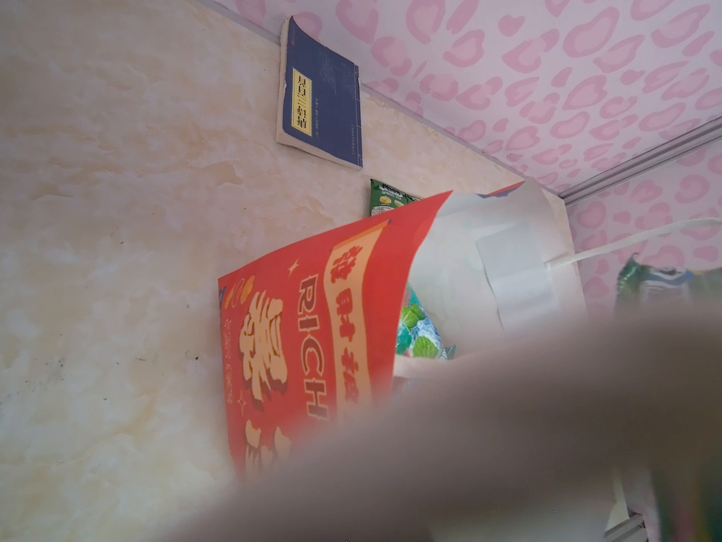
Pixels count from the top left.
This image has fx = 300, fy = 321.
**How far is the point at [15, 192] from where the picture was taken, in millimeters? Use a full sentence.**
From where the picture was taken, the point at [15, 192] is about 270 mm away.

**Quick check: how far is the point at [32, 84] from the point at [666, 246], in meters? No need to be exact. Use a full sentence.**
The 3D distance between the point at [32, 84] and the point at [666, 246] comes to 1.08 m.

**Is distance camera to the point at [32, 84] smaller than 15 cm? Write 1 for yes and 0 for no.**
0

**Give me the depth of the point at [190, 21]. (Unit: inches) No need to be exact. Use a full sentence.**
The camera sees the point at [190, 21] at a depth of 15 in.

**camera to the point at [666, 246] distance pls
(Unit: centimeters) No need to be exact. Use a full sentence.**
Relative to the camera, the point at [666, 246] sits at a depth of 66 cm.

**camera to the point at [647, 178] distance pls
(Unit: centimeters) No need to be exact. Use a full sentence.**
From the viewpoint of this photo, the point at [647, 178] is 71 cm away.

